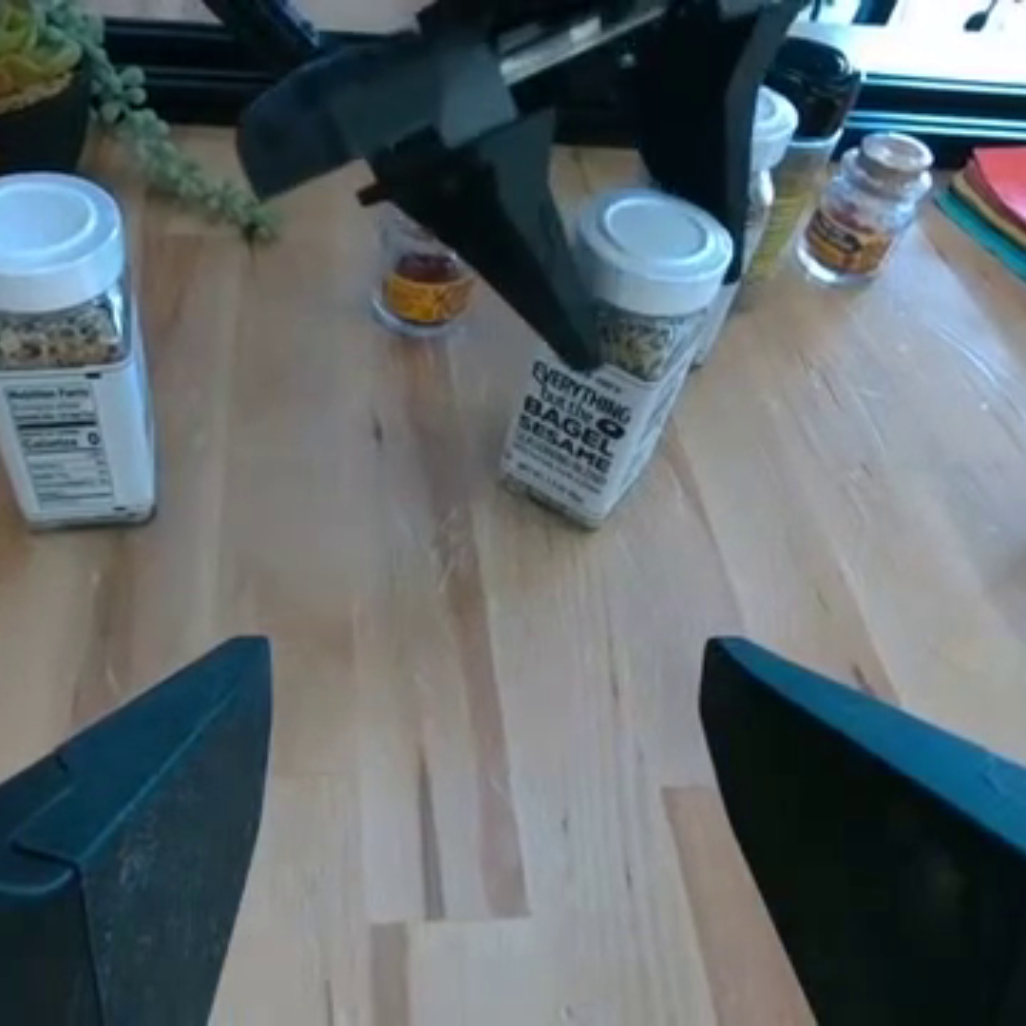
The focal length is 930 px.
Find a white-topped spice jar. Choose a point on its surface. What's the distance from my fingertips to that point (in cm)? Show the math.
Where the fingertips would meet: at (493, 676), depth ≈ 10.9 cm
White-topped spice jar: at (29, 229), depth ≈ 23.4 cm
Ahead = object depth − fingertip depth = 23.4 − 10.9 = 12.5 cm
Right of the fingertips ≈ -10.6 cm
Down from the fingertips ≈ -9.2 cm
Total distance = √(ahead² + right² + down²) = √(12.5² + (-10.6)² + (-9.2)²) = 18.8 cm
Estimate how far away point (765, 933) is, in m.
0.246
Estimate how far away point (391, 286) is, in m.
0.376
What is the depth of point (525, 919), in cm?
24.2
